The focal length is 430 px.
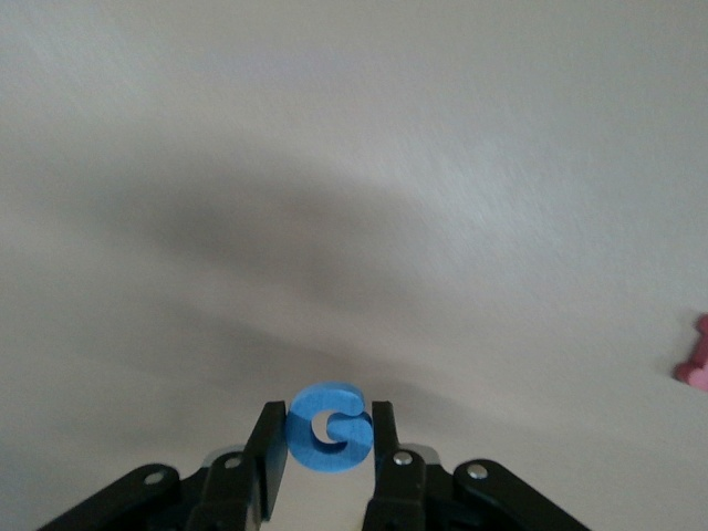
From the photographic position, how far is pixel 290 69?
0.165 metres

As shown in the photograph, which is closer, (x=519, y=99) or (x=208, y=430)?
(x=519, y=99)

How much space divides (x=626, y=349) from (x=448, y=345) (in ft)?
0.250

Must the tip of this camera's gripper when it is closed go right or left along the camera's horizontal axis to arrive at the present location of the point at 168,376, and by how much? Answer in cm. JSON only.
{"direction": "left", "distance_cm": 7.0}

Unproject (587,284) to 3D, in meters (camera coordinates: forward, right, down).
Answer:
(0.177, 0.096, 0.007)

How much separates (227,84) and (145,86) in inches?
1.28

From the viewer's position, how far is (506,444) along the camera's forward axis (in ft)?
0.617

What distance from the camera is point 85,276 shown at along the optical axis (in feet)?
0.584

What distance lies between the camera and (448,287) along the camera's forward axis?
0.582 ft

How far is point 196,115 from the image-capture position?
16.8cm

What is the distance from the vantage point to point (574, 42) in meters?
0.163

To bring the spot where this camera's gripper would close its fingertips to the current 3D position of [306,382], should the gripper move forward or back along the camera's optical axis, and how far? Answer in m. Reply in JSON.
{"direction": "forward", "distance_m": 0.020}

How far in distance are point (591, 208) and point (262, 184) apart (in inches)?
5.24

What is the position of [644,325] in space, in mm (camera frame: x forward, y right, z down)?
(179, 122, 25)

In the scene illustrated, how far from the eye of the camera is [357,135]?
0.169 metres

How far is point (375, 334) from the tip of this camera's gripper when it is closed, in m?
0.040

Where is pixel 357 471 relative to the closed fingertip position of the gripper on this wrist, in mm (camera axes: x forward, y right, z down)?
(26, 11, 31)

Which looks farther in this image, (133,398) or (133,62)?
(133,398)

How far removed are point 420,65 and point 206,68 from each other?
0.083 metres

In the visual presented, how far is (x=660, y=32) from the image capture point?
0.162 metres

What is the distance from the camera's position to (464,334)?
0.181 metres

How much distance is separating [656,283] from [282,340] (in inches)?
6.23

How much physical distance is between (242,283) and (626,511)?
200 millimetres

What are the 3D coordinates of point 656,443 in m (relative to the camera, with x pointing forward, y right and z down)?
(0.187, 0.133, 0.078)
